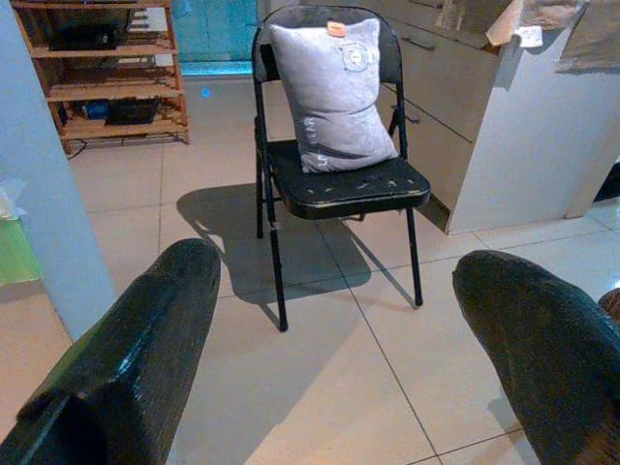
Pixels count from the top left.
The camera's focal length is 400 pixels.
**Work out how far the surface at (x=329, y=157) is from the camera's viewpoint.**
93.8 centimetres

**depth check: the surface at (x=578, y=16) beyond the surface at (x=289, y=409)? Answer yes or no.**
yes

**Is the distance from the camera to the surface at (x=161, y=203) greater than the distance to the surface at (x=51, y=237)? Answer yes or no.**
yes

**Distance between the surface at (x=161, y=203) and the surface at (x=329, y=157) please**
74.1 centimetres

